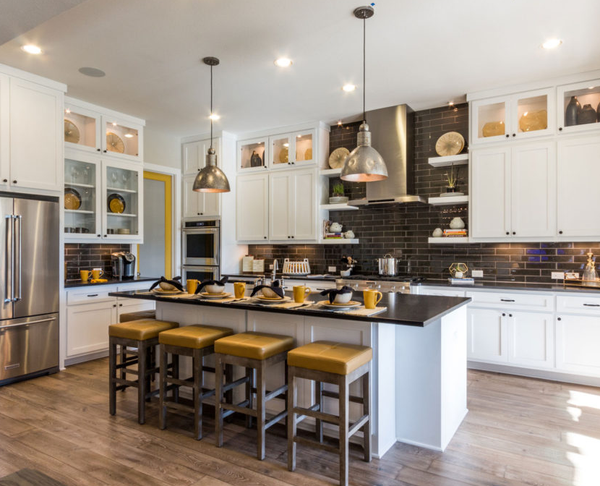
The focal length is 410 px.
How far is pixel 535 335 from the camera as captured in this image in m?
3.96

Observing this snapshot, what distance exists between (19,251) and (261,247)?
10.5 ft

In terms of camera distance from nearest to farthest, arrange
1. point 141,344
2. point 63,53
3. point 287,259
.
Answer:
point 141,344, point 63,53, point 287,259

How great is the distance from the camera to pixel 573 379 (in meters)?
3.84

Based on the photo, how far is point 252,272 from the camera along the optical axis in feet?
20.4

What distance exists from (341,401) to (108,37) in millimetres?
3247

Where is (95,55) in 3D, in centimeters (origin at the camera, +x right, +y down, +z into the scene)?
(-179, -164, 362)

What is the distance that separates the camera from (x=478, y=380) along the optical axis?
13.0ft

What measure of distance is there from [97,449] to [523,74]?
475 centimetres

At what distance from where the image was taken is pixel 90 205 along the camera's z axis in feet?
16.0

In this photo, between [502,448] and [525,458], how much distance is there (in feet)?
0.48

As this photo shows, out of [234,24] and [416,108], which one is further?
[416,108]

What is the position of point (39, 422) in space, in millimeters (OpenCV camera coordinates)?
(-1874, 1292, 2971)

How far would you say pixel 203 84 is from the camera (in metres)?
4.26

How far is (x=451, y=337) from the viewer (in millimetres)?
2798

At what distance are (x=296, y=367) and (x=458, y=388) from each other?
137 cm

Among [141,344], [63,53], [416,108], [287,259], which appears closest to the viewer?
[141,344]

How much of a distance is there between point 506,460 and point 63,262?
436 centimetres

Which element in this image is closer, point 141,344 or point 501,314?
point 141,344

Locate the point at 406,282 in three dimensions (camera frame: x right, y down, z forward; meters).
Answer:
(1.17, 0.43, 4.51)

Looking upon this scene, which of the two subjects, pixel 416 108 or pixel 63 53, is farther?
pixel 416 108

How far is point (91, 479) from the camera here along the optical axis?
7.35ft

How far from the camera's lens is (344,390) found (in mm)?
2169
